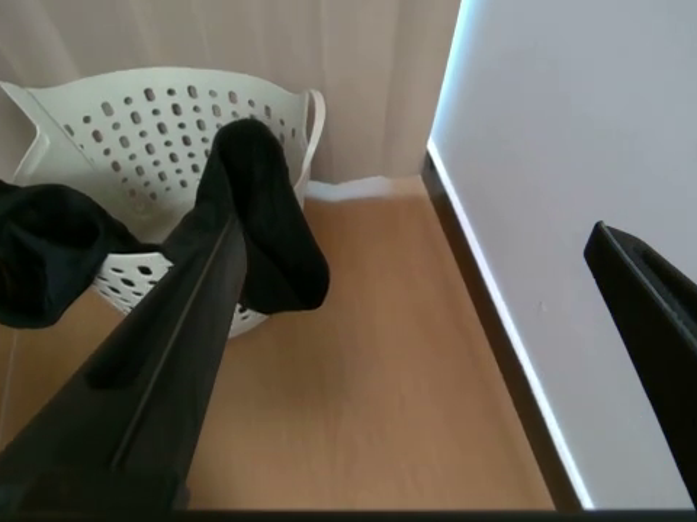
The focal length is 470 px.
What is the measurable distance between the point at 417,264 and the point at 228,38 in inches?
20.87

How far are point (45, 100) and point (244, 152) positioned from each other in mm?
356

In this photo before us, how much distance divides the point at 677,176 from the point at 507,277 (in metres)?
0.382

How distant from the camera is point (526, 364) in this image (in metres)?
0.746

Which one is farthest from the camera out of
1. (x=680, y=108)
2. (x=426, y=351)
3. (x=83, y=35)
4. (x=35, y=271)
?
(x=426, y=351)

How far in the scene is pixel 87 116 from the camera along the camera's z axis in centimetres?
77.9

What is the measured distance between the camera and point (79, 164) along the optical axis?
31.23 inches

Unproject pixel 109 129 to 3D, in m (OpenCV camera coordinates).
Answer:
(-0.391, -0.217, 0.815)

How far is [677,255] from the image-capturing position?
42.4cm

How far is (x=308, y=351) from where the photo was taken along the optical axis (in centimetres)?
86.7

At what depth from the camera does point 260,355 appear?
86.3 centimetres

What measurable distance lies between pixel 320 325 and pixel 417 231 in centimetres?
29.9

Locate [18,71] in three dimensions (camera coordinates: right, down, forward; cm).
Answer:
(-49.4, -28.5, 75.1)

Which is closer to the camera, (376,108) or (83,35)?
(83,35)

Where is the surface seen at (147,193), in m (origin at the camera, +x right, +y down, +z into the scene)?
(-0.375, -0.127, 0.928)

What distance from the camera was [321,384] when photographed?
2.736ft

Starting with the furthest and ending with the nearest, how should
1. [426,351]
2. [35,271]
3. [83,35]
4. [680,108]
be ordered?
[426,351]
[83,35]
[35,271]
[680,108]

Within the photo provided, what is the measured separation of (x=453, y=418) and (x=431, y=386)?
0.213ft

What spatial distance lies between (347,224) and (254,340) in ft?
1.035

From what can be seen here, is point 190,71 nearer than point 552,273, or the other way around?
point 552,273

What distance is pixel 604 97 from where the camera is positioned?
0.487 metres

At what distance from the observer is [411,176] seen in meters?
1.062

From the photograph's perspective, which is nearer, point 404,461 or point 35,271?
point 35,271
